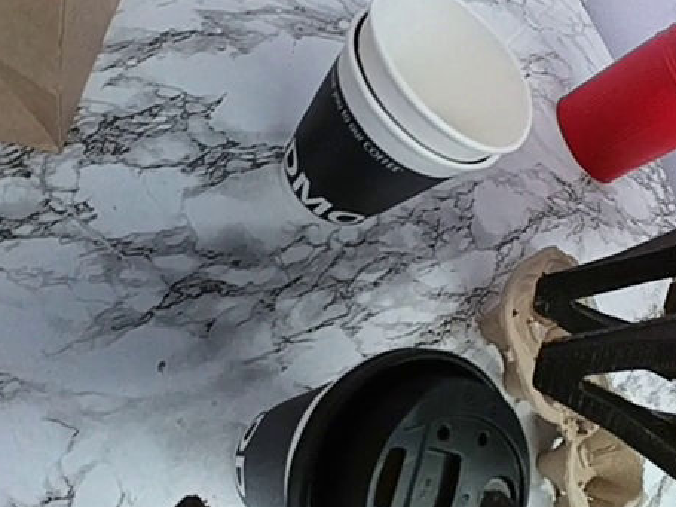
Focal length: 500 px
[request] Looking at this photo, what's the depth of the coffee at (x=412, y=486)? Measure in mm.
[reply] Maybe 127 mm.
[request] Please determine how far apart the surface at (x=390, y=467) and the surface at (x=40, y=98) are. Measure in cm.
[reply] My estimate is 19.9 cm.
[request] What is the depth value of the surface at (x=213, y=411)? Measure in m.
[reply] That's 0.228 m.
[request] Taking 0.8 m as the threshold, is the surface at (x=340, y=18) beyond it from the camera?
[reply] no
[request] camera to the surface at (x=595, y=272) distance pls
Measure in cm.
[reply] It's about 17.0 cm away.
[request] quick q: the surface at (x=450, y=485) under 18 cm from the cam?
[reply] yes
